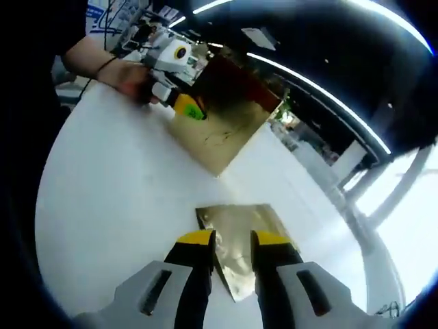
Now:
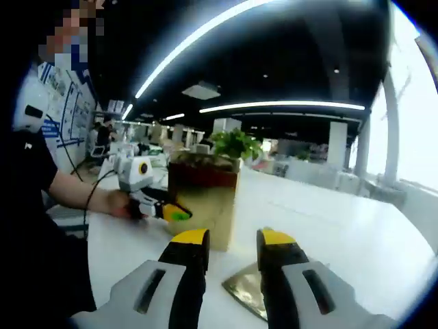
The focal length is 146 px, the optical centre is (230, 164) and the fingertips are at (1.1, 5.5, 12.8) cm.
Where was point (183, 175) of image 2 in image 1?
[224, 73]
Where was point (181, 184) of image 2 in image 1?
[217, 80]
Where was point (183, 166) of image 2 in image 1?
[230, 65]
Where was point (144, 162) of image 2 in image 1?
[184, 47]
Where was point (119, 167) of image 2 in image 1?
[155, 42]
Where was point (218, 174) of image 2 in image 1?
[263, 90]
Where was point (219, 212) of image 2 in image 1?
[236, 130]
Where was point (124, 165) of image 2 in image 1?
[161, 41]
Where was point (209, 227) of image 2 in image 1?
[216, 139]
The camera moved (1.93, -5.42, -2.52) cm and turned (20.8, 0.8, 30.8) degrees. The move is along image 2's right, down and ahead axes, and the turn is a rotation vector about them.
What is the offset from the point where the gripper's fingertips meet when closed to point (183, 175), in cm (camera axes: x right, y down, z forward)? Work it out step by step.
In image 1: (224, 73)
Lens distortion: too large to triangulate
Estimated depth ≈ 23.4 cm
Right of the camera ≈ -8.0 cm
Down from the camera ≈ 2.0 cm
From the fingertips = (right, down, depth) - fingertips = (-8.0, 2.0, 23.4) - (1.1, 5.5, 12.8) = (-9.1, -3.5, 10.6) cm
If I closed now, would that point be between the fingertips? no
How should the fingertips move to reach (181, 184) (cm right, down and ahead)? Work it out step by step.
In image 1: (217, 80)
Lens distortion: too large to triangulate
Estimated depth ≈ 23.7 cm
Right of the camera ≈ -8.3 cm
Down from the camera ≈ 3.4 cm
From the fingertips = (right, down, depth) - fingertips = (-8.3, 3.4, 23.7) - (1.1, 5.5, 12.8) = (-9.4, -2.1, 10.9) cm
If I closed now, would that point be between the fingertips? no
